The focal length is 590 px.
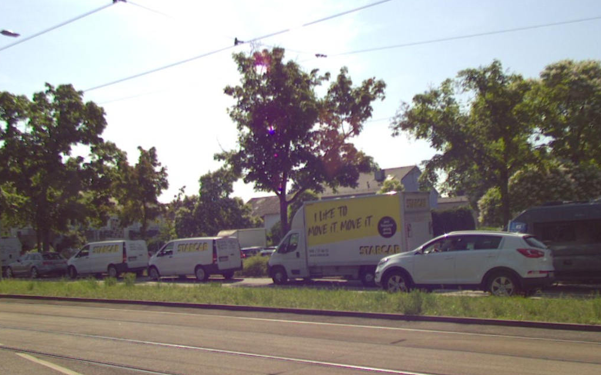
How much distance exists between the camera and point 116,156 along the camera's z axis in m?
38.8

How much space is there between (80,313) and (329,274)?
9828 millimetres

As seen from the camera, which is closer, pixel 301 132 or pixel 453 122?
pixel 453 122

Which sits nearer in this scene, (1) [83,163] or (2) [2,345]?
(2) [2,345]

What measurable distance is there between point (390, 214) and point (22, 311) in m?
11.6

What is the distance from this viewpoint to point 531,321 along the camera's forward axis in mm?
9645

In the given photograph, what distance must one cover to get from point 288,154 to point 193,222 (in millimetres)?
36336

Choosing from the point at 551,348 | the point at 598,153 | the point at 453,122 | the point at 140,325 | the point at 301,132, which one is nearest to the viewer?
the point at 551,348

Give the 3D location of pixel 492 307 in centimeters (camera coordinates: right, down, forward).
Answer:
(364, 223, 1110)

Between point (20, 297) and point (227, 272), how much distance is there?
9.28 m

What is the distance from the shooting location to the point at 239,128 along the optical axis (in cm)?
2677

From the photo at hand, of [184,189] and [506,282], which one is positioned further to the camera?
[184,189]

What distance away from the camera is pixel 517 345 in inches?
320

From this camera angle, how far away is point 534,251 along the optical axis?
13.0 m

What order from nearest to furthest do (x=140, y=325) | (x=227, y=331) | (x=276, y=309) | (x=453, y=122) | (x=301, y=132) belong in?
(x=227, y=331)
(x=140, y=325)
(x=276, y=309)
(x=453, y=122)
(x=301, y=132)

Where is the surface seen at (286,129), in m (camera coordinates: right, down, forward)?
(-0.59, -2.32, 24.68)

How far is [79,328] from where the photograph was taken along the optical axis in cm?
1126

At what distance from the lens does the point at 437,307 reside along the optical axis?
11.3 m

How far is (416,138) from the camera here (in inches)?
802

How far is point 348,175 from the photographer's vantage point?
2587 centimetres

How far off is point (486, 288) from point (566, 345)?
563 cm

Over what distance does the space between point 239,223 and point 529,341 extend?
177 ft

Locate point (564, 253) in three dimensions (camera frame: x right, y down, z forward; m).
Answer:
(5.66, 1.39, 12.68)
